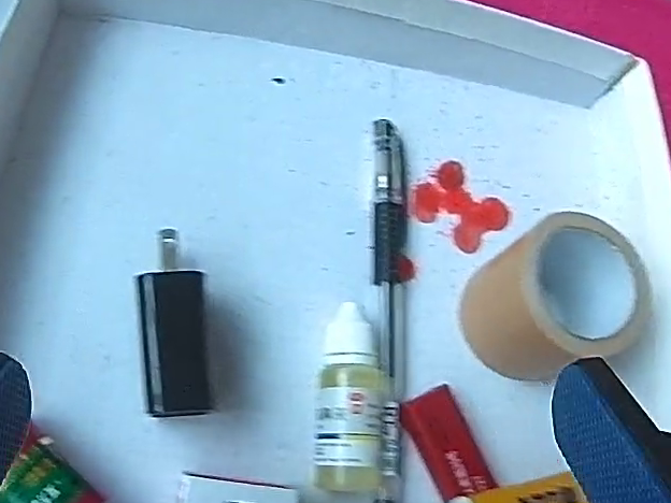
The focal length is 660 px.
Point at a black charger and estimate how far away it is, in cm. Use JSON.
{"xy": [173, 343], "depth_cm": 18.7}
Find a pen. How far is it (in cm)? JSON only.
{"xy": [385, 282], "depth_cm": 22.8}
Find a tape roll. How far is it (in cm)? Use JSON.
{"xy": [552, 298], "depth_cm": 19.8}
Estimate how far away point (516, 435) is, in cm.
21.6
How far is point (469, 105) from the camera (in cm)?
27.0
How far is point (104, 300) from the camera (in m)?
0.21
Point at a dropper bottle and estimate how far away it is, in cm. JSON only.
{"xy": [350, 411], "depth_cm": 19.6}
